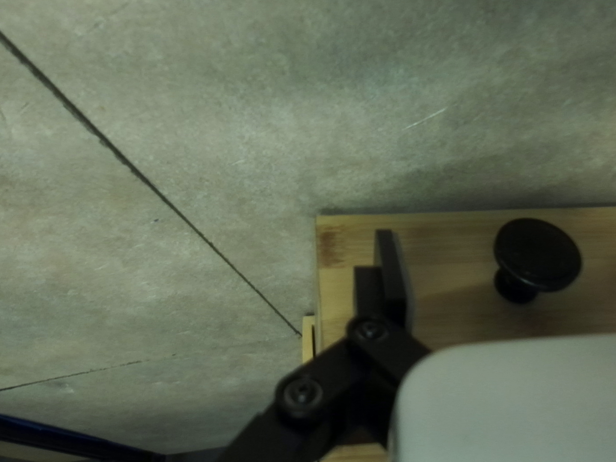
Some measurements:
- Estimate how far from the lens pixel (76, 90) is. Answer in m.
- Approx. 0.151m.
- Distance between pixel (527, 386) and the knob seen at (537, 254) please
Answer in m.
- Approx. 0.099m.
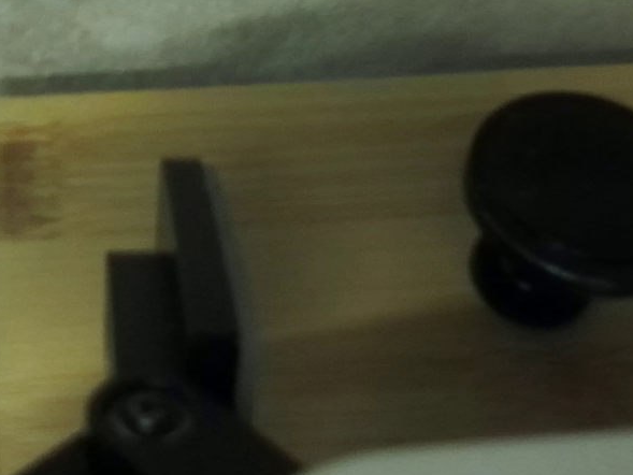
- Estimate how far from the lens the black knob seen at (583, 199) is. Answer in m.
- Approx. 0.161m.
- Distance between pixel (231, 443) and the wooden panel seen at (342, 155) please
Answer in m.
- Approx. 0.089m.
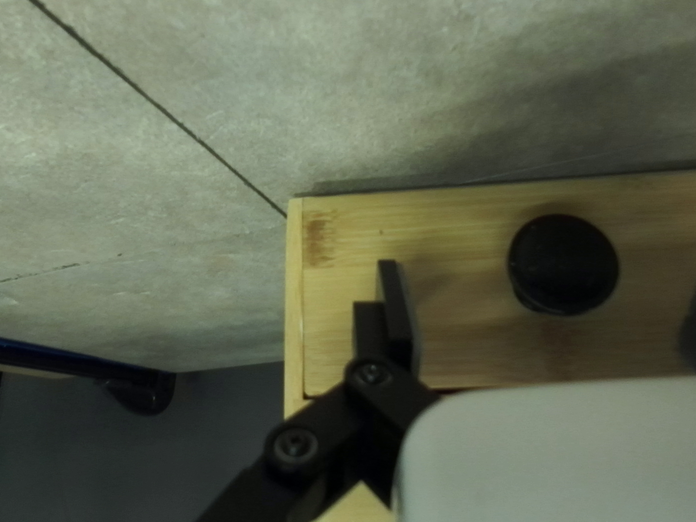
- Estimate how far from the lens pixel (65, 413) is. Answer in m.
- Approx. 0.666m.
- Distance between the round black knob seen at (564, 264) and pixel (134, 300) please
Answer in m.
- Approx. 0.265m.
